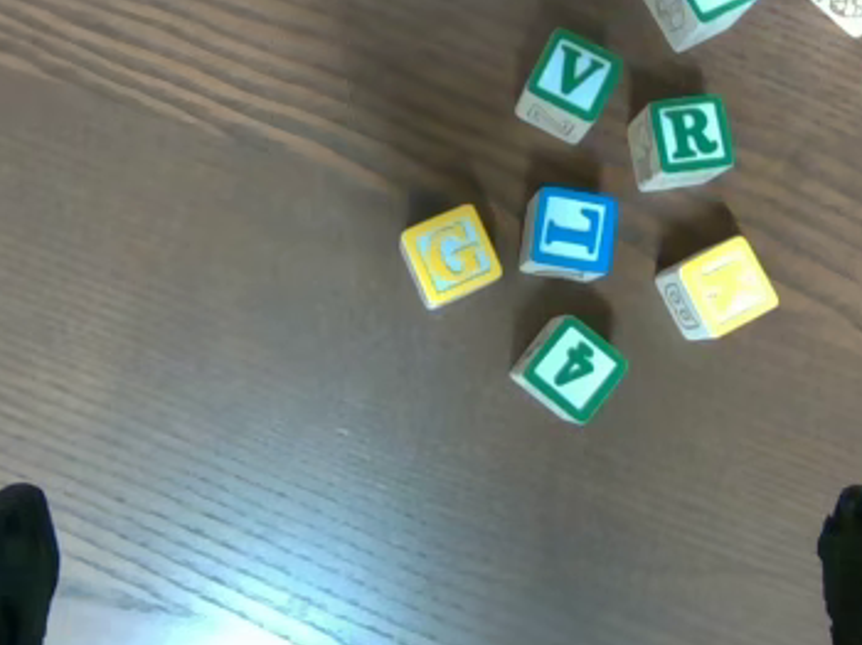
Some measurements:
The approach depth from the fingertips to the cube near 570,370 is about 17.9 centimeters.
With respect to the gripper tips, the lateral displacement of the cube near 570,370 is 5.2 centimeters right.
